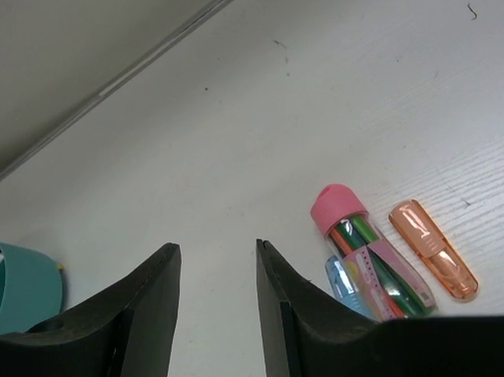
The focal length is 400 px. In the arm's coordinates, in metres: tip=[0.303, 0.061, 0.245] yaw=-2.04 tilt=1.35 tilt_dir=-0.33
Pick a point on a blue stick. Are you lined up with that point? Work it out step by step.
Blue stick: at (341, 278)
Going straight down, the gripper lands at: (376, 317)
Error right in the picture ~ -0.019 m
Error up in the picture ~ 0.032 m
Picture right, in the arm's axes = (cos(yaw), sin(yaw)) = (cos(-2.04), sin(-2.04)) = (-0.452, -0.892)
Picture up, in the arm's axes = (-sin(yaw), cos(yaw)) = (0.892, -0.452)
Move = error right * picture right + error up * picture up = -0.019 * (-0.452, -0.892) + 0.032 * (0.892, -0.452) = (0.037, 0.002) m
Target = tip + move = (0.303, 0.061) + (0.037, 0.002) = (0.340, 0.063) m
Distance to move = sqrt(0.037**2 + 0.002**2) = 0.037 m
Lined up (within 0.02 m)? 0.037 >= 0.02, so no
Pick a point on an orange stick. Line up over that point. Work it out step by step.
Orange stick: at (431, 248)
Going straight down, the gripper lands at: (376, 317)
Error right in the picture ~ 0.053 m
Error up in the picture ~ 0.045 m
Picture right, in the arm's axes = (cos(yaw), sin(yaw)) = (cos(-2.04), sin(-2.04)) = (-0.452, -0.892)
Picture up, in the arm's axes = (-sin(yaw), cos(yaw)) = (0.892, -0.452)
Move = error right * picture right + error up * picture up = 0.053 * (-0.452, -0.892) + 0.045 * (0.892, -0.452) = (0.016, -0.068) m
Target = tip + move = (0.303, 0.061) + (0.016, -0.068) = (0.319, -0.007) m
Distance to move = sqrt(0.016**2 + (-0.068)**2) = 0.070 m
Lined up already (within 0.02 m)? 0.070 >= 0.02, so no
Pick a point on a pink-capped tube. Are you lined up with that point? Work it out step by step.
Pink-capped tube: at (364, 246)
Going straight down, the gripper lands at: (376, 317)
Error right in the picture ~ 0.010 m, after correcting for the viewing angle (in raw pixels, the point is left of the landing spot)
Error up in the picture ~ 0.047 m
Picture right, in the arm's axes = (cos(yaw), sin(yaw)) = (cos(-2.04), sin(-2.04)) = (-0.452, -0.892)
Picture up, in the arm's axes = (-sin(yaw), cos(yaw)) = (0.892, -0.452)
Move = error right * picture right + error up * picture up = 0.010 * (-0.452, -0.892) + 0.047 * (0.892, -0.452) = (0.037, -0.030) m
Target = tip + move = (0.303, 0.061) + (0.037, -0.030) = (0.340, 0.031) m
Distance to move = sqrt(0.037**2 + (-0.030)**2) = 0.048 m
Lined up (within 0.02 m)? 0.048 >= 0.02, so no
